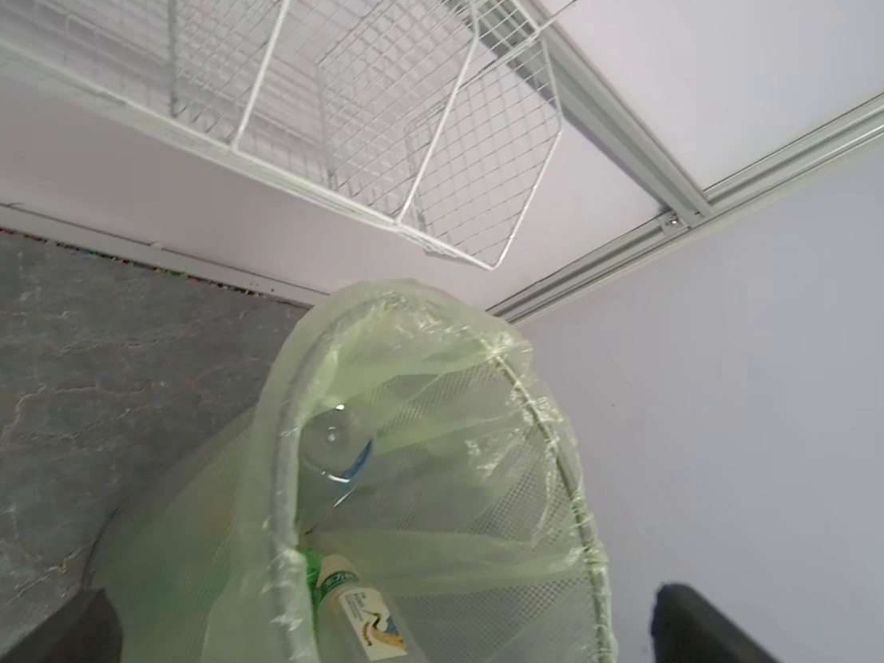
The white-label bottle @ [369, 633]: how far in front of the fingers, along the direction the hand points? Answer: 0.180 metres
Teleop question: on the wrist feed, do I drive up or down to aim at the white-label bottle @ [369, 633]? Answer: down
